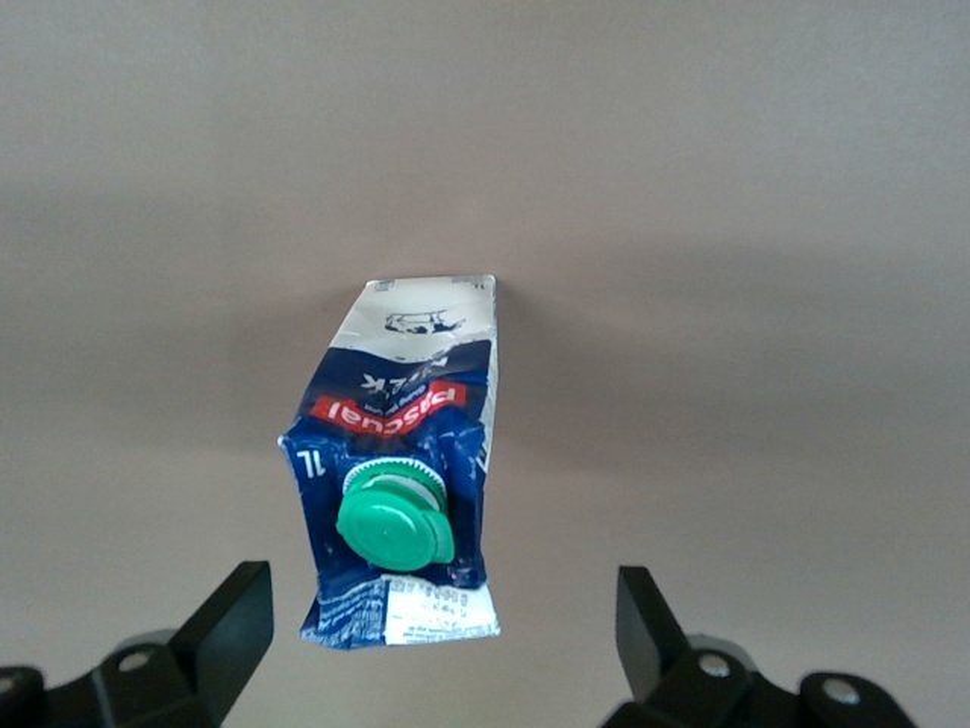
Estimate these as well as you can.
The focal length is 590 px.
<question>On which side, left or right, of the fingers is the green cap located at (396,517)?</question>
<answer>left</answer>
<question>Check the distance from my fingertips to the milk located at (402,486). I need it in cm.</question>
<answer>3.0 cm</answer>
